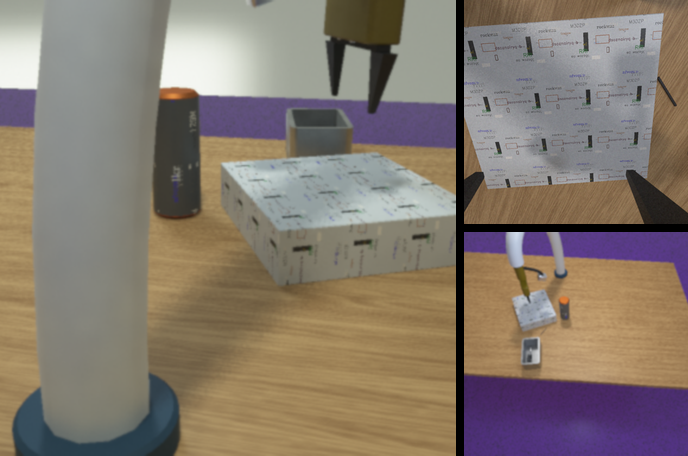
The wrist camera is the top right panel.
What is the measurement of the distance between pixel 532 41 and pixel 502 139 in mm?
114

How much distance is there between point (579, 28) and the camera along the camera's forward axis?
6.01 inches

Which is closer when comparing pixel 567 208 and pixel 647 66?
pixel 647 66

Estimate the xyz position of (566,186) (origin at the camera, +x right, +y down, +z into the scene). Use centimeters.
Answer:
(-1.6, 12.9, 28.2)

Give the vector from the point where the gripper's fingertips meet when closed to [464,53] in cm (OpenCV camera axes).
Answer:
(-9.4, -9.8, 4.6)

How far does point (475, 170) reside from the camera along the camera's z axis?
10.46 inches

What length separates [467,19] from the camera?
192 millimetres

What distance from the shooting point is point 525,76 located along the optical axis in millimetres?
167

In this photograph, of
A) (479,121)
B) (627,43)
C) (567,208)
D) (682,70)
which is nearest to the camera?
(627,43)

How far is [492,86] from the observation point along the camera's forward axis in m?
0.170

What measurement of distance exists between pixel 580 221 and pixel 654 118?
23.5 cm

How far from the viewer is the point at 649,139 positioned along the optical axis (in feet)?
0.640

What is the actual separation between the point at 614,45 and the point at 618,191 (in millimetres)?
244

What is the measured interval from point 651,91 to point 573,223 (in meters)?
0.284

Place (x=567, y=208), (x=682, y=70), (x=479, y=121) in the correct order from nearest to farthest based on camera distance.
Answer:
(x=479, y=121), (x=682, y=70), (x=567, y=208)

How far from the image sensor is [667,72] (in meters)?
0.218

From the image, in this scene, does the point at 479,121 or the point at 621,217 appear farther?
the point at 621,217

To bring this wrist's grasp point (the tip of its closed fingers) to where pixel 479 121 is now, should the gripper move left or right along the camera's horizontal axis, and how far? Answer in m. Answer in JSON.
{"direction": "left", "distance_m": 0.093}

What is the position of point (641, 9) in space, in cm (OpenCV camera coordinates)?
(7.7, -12.0, 19.3)

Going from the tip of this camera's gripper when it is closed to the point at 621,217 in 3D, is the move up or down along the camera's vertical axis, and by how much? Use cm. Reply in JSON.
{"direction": "down", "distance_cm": 15.8}

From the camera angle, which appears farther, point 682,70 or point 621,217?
point 621,217

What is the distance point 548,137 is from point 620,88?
9.8 cm

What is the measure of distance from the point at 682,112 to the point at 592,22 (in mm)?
185

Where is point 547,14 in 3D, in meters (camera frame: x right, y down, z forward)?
(-0.034, -0.115, 0.192)

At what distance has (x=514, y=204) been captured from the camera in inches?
11.52

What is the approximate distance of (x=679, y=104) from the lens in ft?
0.769

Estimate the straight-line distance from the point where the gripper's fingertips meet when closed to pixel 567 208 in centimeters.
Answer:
23.1
